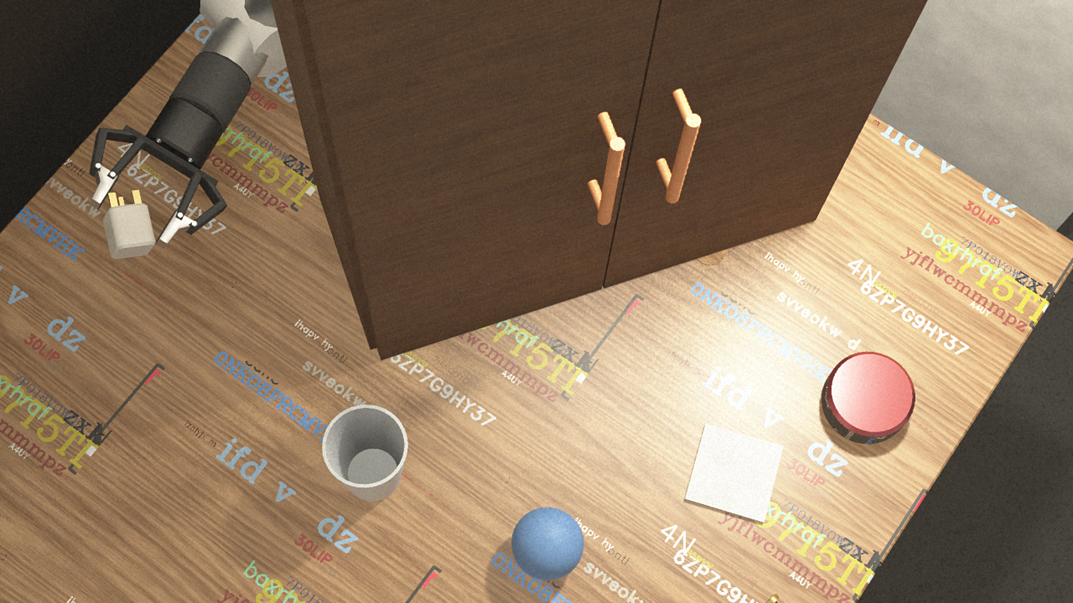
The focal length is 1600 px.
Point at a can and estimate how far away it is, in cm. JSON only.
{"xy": [868, 397], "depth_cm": 151.6}
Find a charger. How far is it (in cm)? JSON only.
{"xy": [128, 227], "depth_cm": 145.9}
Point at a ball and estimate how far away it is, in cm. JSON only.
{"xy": [547, 543], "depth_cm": 142.9}
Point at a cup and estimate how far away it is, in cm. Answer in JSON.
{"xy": [366, 450], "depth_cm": 151.6}
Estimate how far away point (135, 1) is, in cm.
165.0
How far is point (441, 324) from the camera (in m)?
1.509
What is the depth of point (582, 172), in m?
1.282
